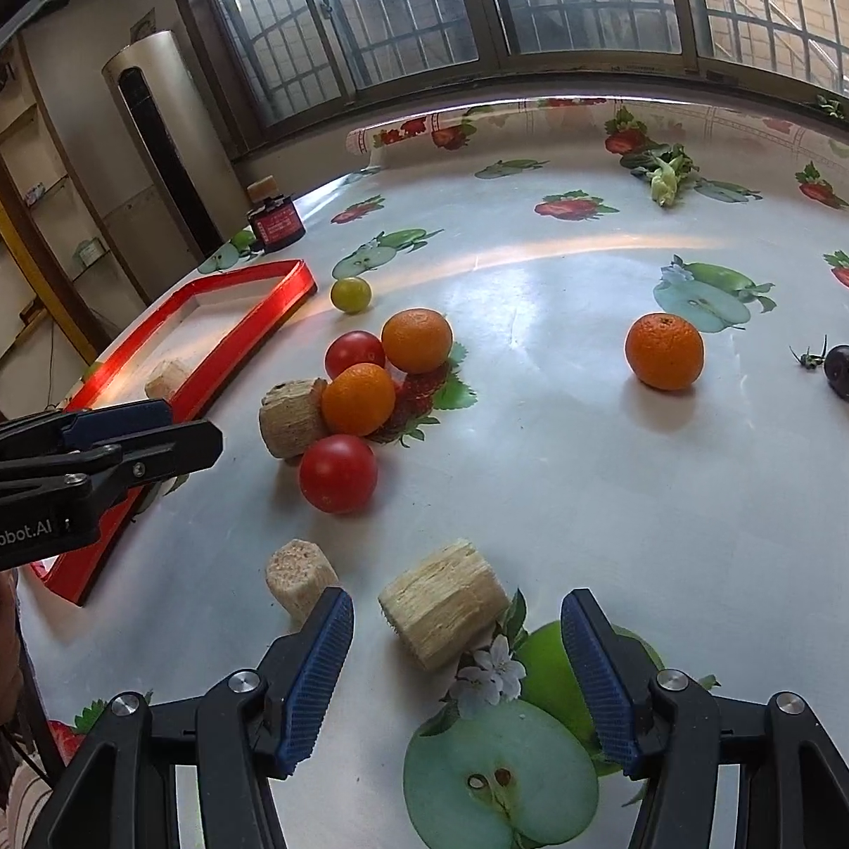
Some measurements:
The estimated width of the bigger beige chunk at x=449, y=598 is 3.3 cm.
